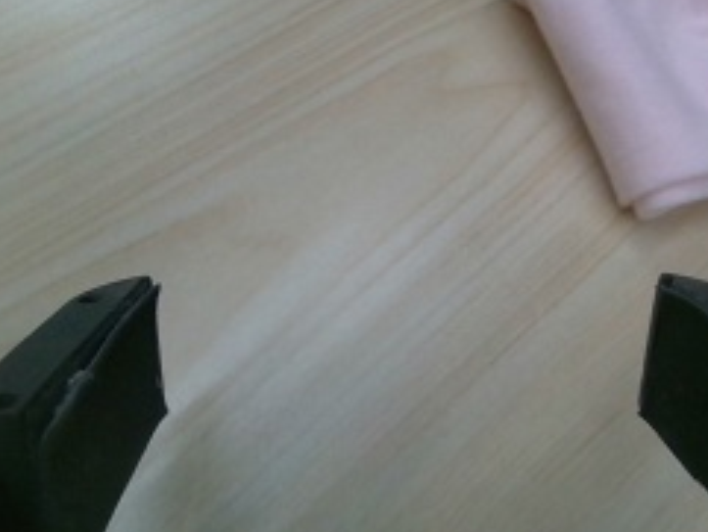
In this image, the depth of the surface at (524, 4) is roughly 18.4cm.
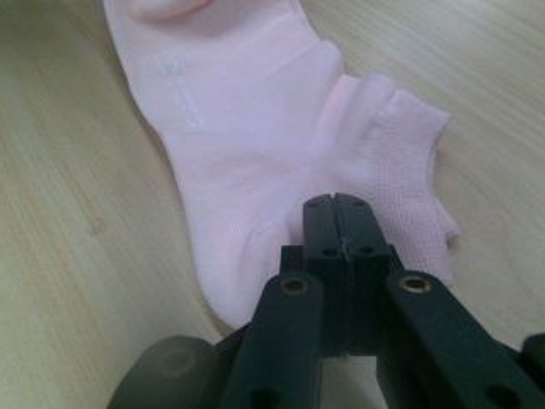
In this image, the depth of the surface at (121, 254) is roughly 11.8cm.
